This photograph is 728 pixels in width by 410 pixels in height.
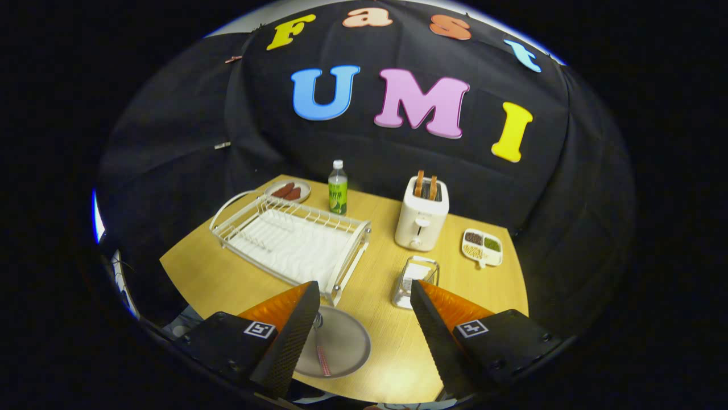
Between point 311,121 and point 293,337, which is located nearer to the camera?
point 293,337

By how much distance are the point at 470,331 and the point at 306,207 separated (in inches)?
21.68

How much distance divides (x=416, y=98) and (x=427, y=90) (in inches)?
2.54

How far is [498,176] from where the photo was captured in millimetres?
666

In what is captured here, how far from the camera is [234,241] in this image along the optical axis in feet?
1.55

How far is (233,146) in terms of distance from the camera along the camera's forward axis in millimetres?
797

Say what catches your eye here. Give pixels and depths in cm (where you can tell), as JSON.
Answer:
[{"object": "plate", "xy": [341, 341], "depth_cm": 27.1}, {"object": "bench", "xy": [387, 307], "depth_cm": 35.3}, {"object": "spoon", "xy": [322, 359]}]

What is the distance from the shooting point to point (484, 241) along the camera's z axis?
1.760ft

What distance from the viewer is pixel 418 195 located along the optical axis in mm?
493

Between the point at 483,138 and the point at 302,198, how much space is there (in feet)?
2.54

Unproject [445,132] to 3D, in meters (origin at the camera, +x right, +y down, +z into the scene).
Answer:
(0.296, -0.357, 0.625)

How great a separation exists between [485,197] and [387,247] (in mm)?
563

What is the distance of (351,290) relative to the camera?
1.299 feet

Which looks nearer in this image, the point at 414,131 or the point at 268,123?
the point at 414,131

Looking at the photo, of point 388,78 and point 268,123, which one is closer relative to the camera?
point 388,78

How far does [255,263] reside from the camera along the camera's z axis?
0.41 m

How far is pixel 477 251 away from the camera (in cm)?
49.9

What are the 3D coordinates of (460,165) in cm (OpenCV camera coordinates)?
(37.8, -22.4, 68.7)
